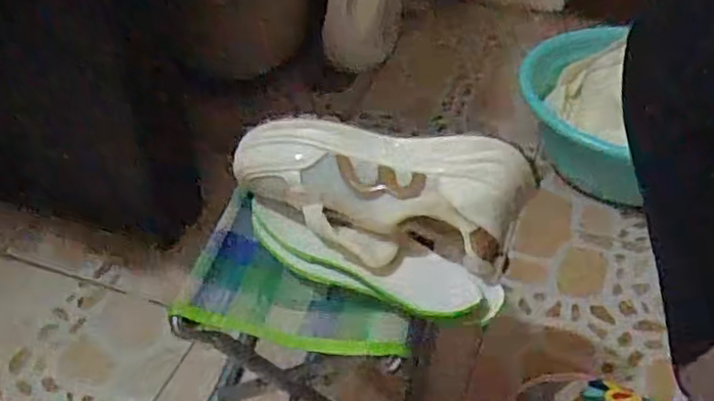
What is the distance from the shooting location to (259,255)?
0.599 meters

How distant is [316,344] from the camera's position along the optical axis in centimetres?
54.8

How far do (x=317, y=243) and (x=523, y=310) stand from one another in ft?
1.049

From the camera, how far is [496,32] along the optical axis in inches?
47.93

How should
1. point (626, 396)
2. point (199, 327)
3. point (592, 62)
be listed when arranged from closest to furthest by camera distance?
1. point (199, 327)
2. point (626, 396)
3. point (592, 62)

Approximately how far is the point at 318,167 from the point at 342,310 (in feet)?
0.390

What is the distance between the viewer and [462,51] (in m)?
1.231

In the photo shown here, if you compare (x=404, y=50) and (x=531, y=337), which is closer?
(x=531, y=337)

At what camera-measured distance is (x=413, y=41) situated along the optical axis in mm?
1196

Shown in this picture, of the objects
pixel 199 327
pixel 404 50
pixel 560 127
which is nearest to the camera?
pixel 199 327

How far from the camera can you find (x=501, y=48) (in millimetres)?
1233

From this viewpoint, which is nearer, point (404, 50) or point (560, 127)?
point (560, 127)

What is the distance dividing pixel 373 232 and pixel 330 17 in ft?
2.052

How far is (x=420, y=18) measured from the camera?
1176 mm

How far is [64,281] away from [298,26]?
54.1 centimetres

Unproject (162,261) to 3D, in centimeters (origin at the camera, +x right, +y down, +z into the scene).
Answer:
(-24.3, 7.6, 86.5)

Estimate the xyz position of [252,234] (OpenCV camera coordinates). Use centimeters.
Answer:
(-9.3, 3.0, 61.6)

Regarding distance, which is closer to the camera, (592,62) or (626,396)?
(626,396)

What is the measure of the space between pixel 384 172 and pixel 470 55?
732mm

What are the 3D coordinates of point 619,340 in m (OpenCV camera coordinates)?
(0.291, 0.155, 0.770)

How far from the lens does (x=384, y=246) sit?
1.827 ft

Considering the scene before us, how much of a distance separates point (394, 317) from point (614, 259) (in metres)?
0.429

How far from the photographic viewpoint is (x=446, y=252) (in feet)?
1.907
